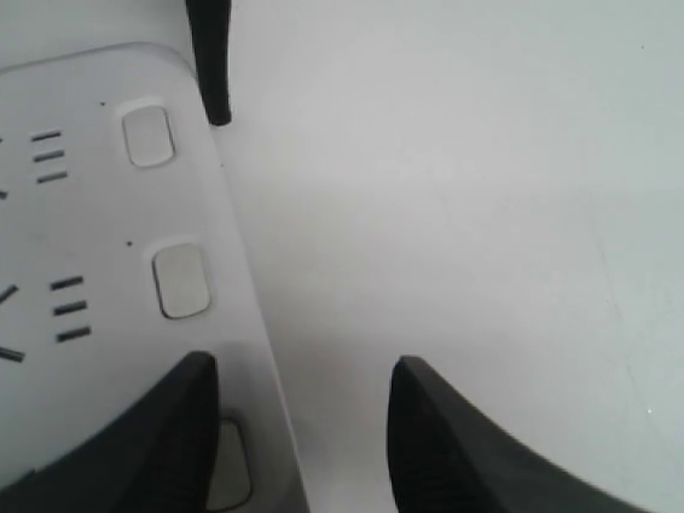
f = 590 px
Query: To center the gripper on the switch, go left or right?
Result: Left.
